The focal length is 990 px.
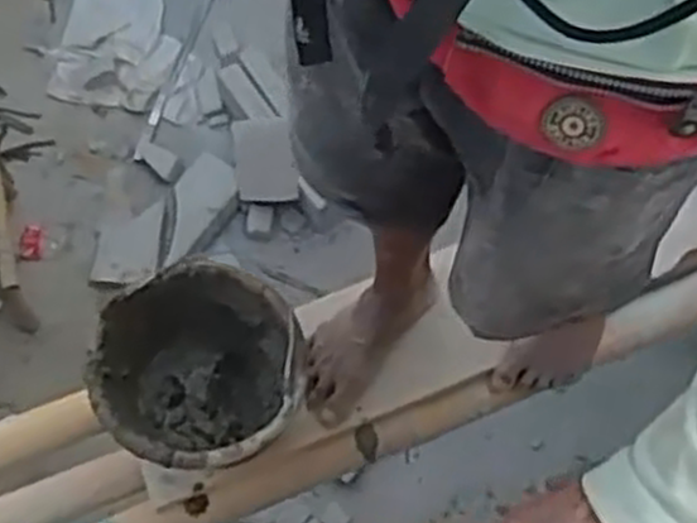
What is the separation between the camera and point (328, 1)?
66.5 cm

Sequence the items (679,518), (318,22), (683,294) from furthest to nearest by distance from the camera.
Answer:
(683,294) → (318,22) → (679,518)

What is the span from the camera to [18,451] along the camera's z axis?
1345mm

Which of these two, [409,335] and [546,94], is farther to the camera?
[409,335]

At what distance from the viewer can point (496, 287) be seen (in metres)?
0.788

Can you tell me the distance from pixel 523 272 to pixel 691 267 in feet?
2.147

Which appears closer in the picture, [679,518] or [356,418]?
[679,518]

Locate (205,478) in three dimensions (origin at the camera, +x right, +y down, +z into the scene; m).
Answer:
(-0.175, 0.264, 1.210)

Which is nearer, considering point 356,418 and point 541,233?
point 541,233

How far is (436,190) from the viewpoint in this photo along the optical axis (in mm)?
969

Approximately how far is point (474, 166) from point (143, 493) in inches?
27.64

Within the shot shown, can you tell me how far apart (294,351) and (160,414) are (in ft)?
0.653

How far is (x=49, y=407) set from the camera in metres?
1.346

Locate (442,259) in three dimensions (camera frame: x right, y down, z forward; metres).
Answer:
(0.117, -0.003, 1.236)

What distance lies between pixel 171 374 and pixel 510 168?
0.675 meters

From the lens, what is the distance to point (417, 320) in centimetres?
126.3

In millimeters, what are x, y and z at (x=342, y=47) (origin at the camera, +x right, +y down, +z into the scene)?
(-4, -152, 702)

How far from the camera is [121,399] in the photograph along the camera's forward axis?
1138mm

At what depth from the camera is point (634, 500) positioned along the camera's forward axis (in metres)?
0.366

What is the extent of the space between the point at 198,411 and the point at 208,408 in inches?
0.51

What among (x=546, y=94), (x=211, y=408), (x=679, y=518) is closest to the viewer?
(x=679, y=518)

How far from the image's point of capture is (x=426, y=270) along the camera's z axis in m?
1.244
